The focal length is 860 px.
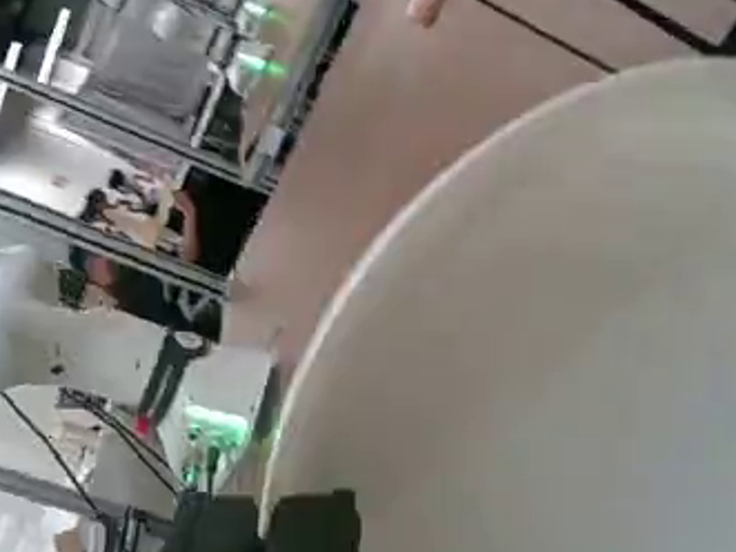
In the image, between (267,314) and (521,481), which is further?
(267,314)

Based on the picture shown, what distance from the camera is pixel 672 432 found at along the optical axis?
195mm

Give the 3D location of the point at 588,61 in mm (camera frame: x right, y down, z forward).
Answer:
(154, -151, 612)

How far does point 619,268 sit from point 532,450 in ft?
0.147

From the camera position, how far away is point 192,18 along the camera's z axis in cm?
319.4

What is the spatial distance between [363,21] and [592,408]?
55.75 inches

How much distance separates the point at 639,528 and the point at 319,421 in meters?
0.089

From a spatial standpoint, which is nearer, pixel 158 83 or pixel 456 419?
pixel 456 419

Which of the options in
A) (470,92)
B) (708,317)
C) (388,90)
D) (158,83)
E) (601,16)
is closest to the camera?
(708,317)

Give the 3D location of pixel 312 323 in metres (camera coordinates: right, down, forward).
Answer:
(-0.068, 0.057, 1.037)

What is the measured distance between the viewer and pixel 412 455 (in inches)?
6.95

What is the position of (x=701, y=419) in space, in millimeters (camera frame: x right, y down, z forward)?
(74, 32, 194)

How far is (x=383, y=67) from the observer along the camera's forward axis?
121.4cm

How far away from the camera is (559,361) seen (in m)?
0.183

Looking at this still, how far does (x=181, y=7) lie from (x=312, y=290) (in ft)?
7.815

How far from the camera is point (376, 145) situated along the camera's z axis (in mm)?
1086

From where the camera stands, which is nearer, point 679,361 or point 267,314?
point 679,361

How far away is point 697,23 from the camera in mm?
497

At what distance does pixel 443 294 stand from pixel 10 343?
89.7 centimetres

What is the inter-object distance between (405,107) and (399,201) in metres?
0.166

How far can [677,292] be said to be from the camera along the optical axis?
7.10 inches

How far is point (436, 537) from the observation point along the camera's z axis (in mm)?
185

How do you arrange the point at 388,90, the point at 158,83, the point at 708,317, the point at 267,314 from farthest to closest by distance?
the point at 158,83
the point at 267,314
the point at 388,90
the point at 708,317
